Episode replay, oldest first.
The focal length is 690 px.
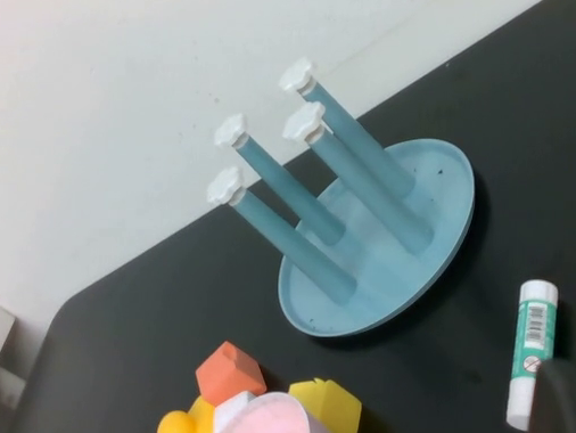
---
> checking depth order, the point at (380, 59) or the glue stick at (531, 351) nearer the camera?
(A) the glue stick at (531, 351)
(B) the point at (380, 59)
A
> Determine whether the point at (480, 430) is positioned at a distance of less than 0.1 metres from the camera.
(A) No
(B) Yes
A
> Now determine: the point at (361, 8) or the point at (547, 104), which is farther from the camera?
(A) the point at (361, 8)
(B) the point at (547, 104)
A
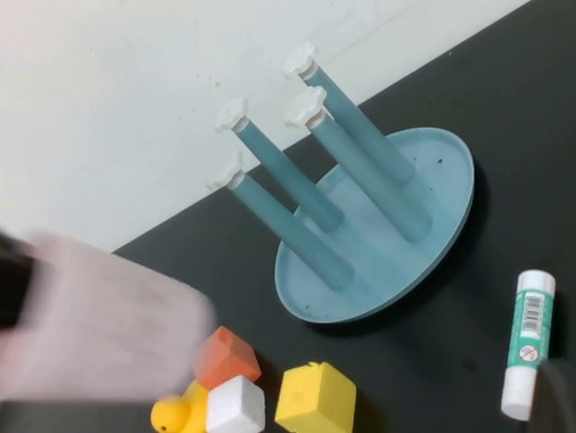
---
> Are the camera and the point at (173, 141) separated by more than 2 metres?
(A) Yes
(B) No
B
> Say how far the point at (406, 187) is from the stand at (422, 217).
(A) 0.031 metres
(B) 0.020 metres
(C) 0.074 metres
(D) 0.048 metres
D
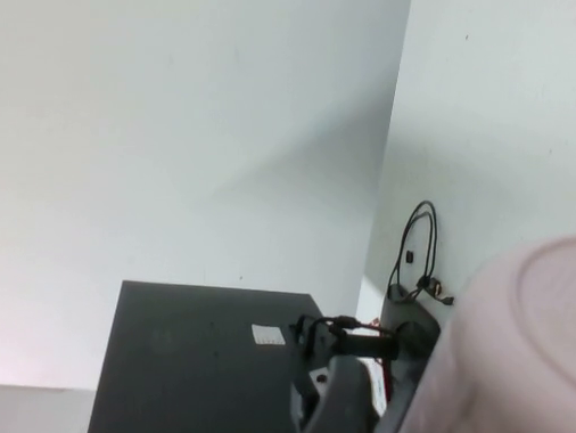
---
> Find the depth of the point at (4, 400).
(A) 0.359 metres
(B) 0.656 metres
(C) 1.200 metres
C
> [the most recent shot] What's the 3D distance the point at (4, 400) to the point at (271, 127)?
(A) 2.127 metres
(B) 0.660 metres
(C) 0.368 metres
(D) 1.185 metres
B
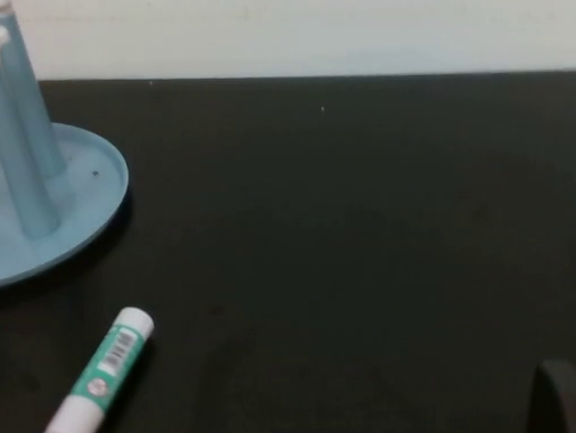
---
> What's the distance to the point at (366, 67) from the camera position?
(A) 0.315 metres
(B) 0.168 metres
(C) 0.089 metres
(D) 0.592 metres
D
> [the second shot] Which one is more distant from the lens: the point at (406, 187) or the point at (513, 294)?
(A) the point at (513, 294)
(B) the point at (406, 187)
B
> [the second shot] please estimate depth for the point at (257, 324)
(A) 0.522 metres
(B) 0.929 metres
A
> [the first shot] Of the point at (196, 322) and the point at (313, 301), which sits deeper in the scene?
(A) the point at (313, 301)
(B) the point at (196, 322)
B
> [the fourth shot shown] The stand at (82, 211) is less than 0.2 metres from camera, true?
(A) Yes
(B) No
B
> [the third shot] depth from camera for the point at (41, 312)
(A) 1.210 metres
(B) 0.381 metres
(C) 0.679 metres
A
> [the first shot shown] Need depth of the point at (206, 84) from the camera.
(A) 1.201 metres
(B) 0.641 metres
B
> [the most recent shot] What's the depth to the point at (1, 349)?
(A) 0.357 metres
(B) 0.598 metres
A
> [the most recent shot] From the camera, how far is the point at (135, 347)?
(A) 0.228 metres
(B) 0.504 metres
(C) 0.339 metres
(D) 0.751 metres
C
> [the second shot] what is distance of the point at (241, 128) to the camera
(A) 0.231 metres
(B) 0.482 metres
B
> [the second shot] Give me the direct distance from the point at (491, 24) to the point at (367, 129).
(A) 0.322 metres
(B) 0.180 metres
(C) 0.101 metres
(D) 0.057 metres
B
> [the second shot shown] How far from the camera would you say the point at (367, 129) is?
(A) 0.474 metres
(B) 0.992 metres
A
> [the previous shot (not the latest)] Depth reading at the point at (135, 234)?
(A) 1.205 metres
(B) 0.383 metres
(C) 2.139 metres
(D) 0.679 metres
A
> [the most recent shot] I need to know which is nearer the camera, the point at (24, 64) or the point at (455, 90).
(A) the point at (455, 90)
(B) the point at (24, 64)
B
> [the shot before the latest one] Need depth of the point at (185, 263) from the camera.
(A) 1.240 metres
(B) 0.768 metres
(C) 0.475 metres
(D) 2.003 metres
A
